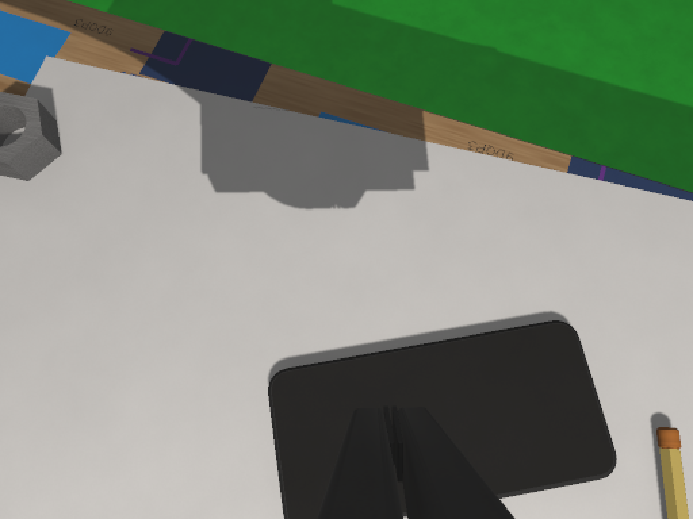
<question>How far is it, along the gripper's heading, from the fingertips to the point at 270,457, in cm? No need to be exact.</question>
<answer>10 cm</answer>
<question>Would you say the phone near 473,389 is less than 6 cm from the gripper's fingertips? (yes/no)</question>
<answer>no</answer>
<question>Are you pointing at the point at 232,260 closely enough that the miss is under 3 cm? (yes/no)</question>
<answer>no</answer>
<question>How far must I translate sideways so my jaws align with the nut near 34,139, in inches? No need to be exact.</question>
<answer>left: 7 in</answer>
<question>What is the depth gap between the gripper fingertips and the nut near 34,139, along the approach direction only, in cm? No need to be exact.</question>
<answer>17 cm</answer>
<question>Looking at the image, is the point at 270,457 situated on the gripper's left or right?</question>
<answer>left</answer>
